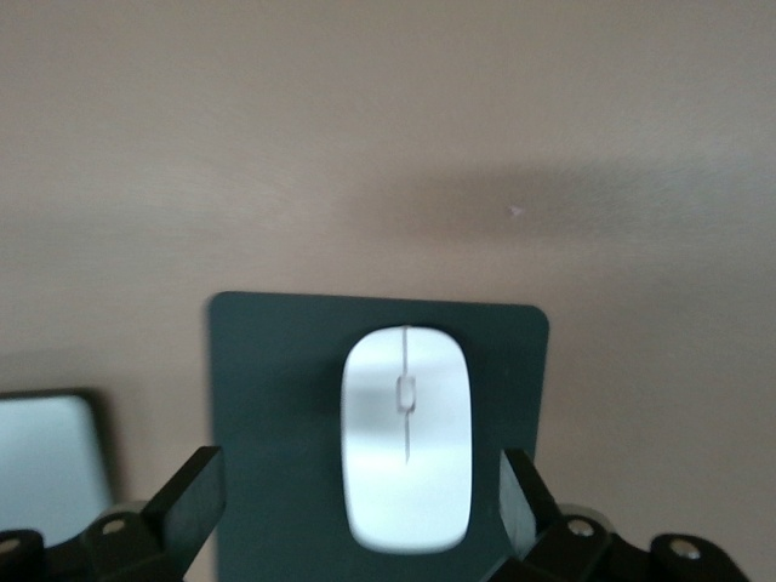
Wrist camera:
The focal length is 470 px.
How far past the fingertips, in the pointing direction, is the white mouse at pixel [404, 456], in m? Still 0.046 m.
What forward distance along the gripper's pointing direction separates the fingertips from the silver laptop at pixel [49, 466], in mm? Around 62 mm forward.
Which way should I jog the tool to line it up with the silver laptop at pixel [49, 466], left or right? Looks like left.
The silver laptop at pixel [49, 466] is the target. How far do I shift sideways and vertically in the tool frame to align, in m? It's 0.158 m left and 0.027 m down in the gripper's frame.
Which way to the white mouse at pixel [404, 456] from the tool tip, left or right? Right for the white mouse at pixel [404, 456].
